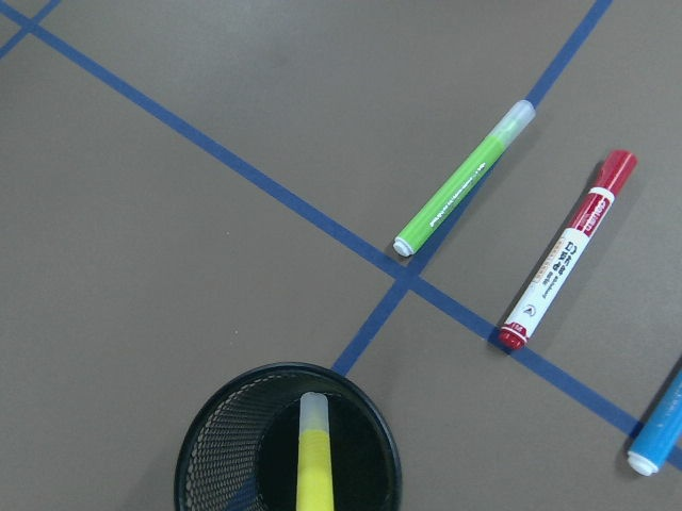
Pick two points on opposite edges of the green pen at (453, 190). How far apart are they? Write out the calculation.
Actual span ≈ 13.5 cm
Opposite edges: (399, 252), (531, 103)
Apparent span = √((531 - 399)² + (252 - 103)²) = 199 px
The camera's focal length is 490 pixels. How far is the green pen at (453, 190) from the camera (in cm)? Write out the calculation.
Distance from the camera = focal length · actual span / apparent span = 490 · 13.5 / 199 = 33.2 cm
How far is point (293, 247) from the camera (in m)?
0.33
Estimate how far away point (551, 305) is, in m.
0.29
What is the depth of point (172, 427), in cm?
29.9
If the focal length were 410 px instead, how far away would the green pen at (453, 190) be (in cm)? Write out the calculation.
Distance from the camera = focal length · actual span / apparent span = 410 · 13.5 / 199 = 27.8 cm
